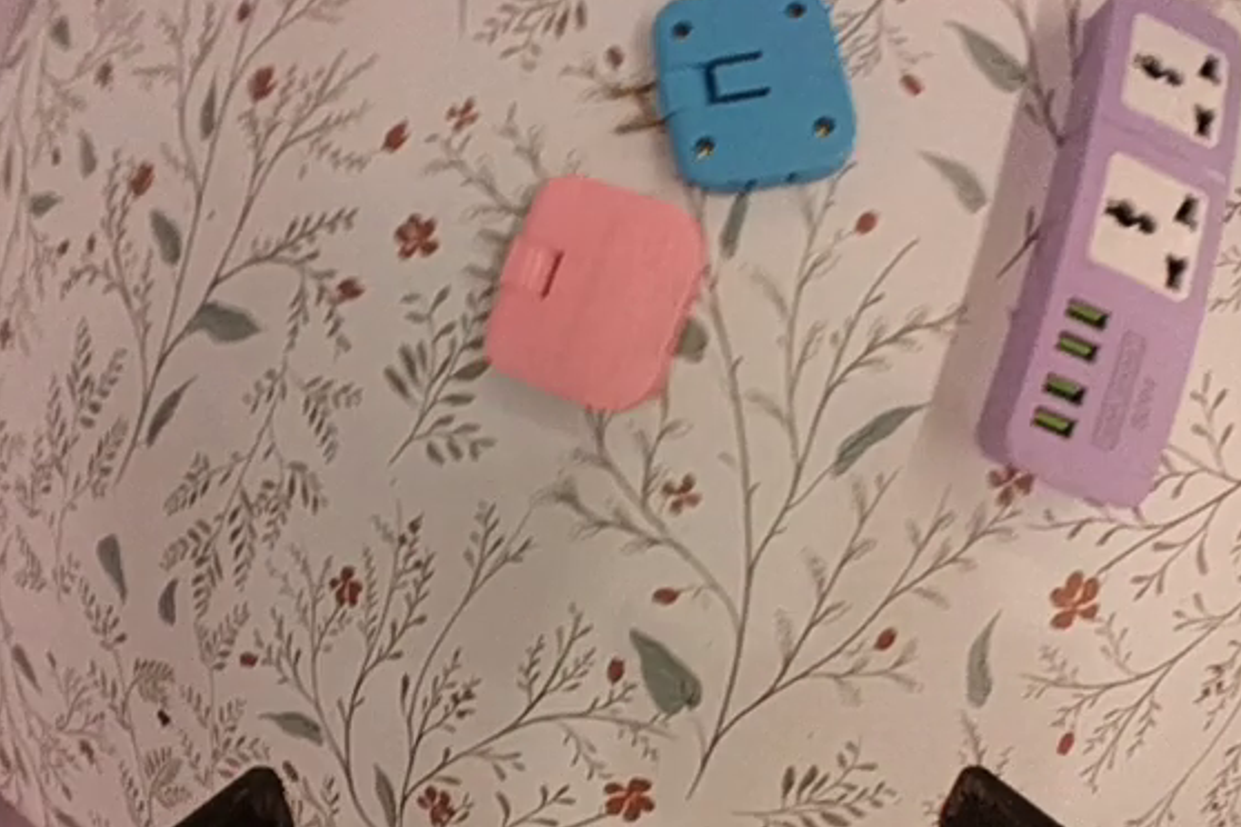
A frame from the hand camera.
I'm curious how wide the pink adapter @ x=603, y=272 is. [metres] Somewhere near 0.056 m.
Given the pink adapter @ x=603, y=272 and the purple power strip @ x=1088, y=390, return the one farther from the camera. Probably the pink adapter.
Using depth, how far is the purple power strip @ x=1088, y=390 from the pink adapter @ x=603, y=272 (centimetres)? Around 14.2 cm.
